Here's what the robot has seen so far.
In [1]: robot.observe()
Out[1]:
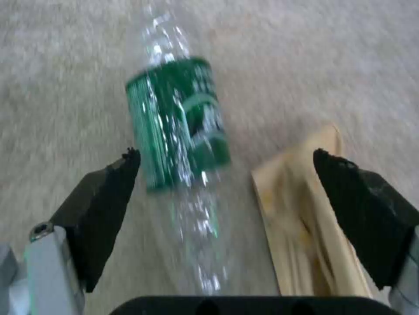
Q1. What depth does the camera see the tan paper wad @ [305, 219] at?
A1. 5.7 in

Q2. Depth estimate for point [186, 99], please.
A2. 4.8 in

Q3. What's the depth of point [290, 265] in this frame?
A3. 6.4 in

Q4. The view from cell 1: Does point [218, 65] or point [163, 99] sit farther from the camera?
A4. point [218, 65]

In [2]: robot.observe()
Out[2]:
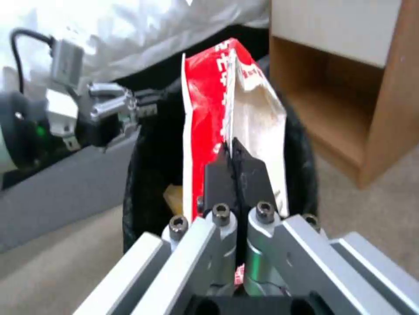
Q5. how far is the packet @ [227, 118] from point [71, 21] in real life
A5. 21.1 in

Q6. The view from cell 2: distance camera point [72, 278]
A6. 24.1 in

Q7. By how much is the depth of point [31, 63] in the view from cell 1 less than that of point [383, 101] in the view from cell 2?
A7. 13.0 in

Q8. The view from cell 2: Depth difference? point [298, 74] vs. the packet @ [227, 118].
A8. 28.5 in

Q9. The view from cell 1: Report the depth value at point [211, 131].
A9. 4.9 in

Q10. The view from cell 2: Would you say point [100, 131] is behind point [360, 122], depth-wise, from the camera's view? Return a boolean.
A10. false

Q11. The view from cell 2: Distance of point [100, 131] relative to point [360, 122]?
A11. 30.3 in

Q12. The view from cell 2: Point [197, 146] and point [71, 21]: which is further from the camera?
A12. point [71, 21]

